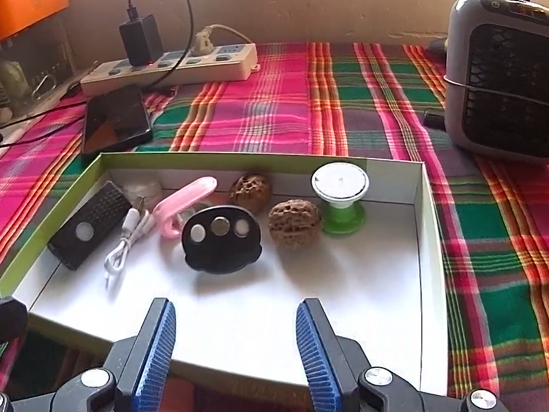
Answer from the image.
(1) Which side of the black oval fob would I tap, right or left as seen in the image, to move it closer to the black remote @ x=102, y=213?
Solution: Right.
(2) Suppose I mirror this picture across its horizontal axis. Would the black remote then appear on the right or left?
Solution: Left.
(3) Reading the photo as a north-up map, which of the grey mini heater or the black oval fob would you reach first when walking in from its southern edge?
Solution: The black oval fob.
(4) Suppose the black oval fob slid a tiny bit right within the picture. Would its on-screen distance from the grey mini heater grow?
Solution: No.
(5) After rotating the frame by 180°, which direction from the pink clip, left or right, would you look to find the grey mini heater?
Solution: Left.
